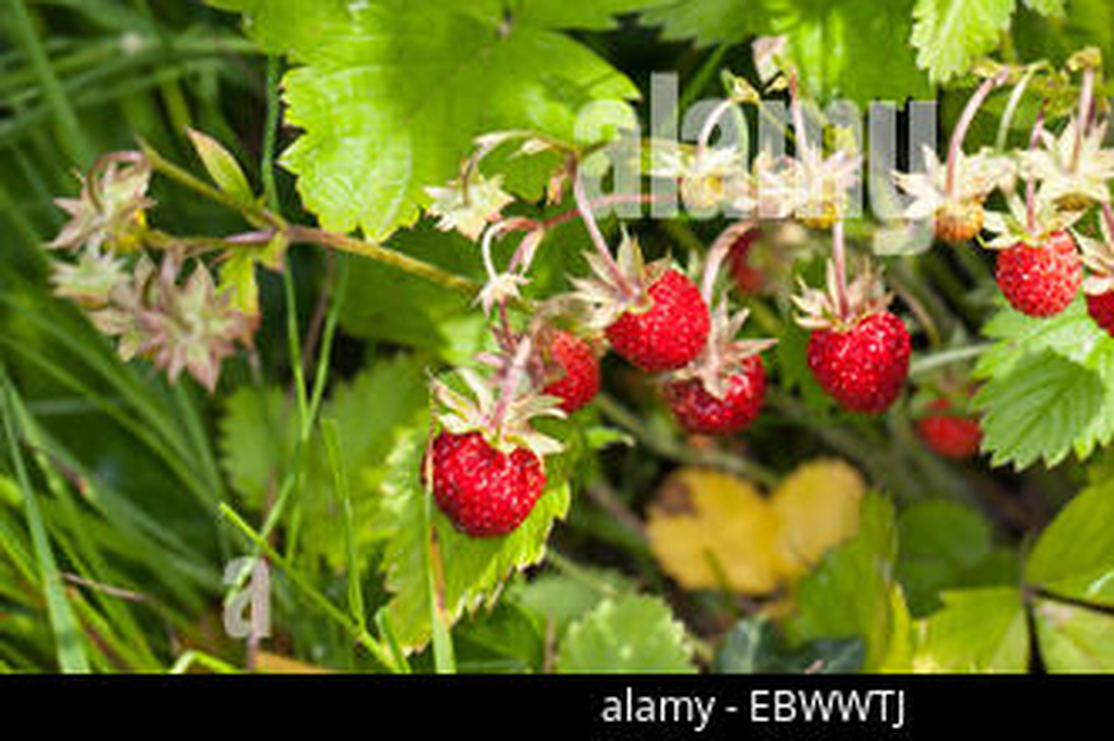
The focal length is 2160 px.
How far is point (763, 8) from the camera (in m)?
0.255
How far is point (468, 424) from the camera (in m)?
0.224
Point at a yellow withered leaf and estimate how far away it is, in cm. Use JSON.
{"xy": [749, 524], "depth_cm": 30.3}
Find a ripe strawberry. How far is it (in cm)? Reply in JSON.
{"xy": [481, 484], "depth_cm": 22.5}
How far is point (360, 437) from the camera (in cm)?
28.3
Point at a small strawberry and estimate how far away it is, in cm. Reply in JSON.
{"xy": [488, 450], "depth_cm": 22.6}
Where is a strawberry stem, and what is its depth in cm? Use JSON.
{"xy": [598, 233], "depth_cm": 22.6}
